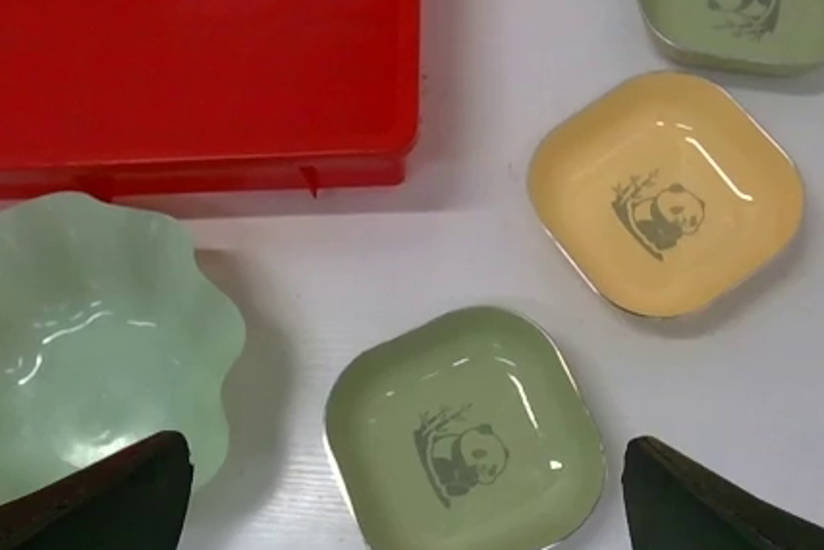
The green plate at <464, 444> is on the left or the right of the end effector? right
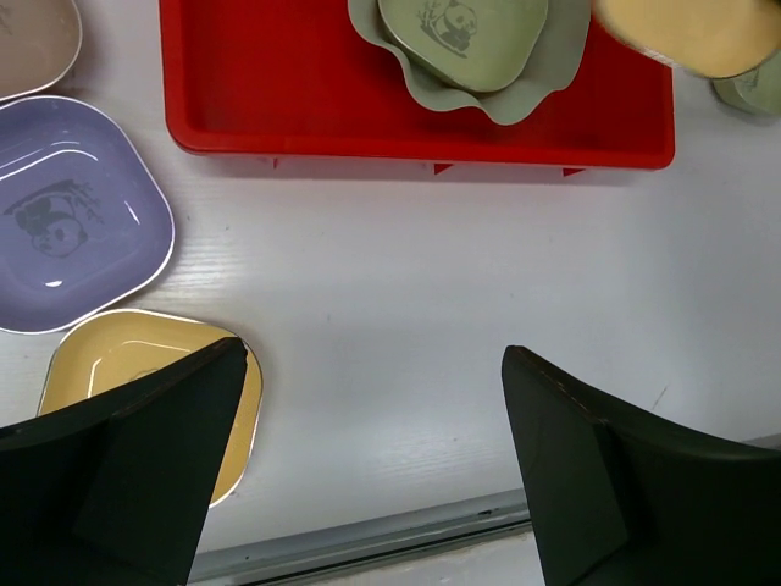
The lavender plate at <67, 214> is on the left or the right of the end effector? left
